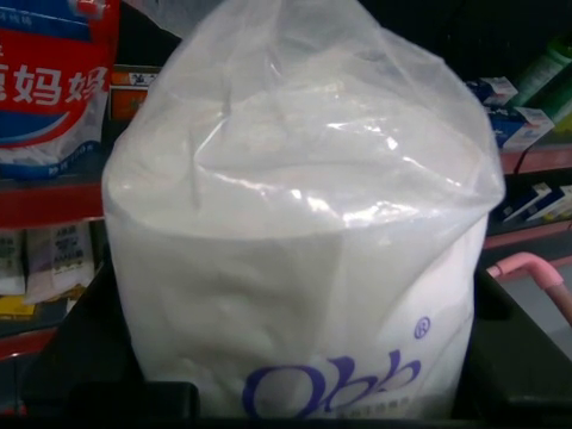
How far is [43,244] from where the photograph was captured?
0.66 m

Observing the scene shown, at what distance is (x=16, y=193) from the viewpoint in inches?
12.98

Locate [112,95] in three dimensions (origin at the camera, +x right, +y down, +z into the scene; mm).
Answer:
(-172, -117, 374)

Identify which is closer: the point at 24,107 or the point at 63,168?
the point at 24,107

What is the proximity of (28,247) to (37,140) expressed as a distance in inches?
18.06

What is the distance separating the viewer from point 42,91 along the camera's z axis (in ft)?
0.92

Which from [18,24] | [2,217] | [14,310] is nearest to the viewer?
[18,24]

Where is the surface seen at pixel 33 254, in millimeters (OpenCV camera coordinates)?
(-448, 71, 658)

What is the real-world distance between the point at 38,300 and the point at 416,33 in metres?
0.85

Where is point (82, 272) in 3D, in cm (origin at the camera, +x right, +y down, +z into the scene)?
(-34.7, 9.9, 64.0)

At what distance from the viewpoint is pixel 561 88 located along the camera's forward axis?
0.69 meters

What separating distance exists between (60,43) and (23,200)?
0.502 feet

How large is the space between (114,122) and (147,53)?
0.08 m

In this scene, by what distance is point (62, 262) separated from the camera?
0.64 m

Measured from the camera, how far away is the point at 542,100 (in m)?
0.72

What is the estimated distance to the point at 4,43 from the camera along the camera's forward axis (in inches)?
9.97

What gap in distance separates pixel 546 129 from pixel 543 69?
95mm

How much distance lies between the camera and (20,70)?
26.7 centimetres

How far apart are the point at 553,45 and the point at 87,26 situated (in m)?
0.69

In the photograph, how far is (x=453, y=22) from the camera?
2.625ft

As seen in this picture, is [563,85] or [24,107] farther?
[563,85]

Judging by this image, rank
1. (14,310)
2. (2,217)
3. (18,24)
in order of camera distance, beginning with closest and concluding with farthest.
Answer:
(18,24)
(2,217)
(14,310)
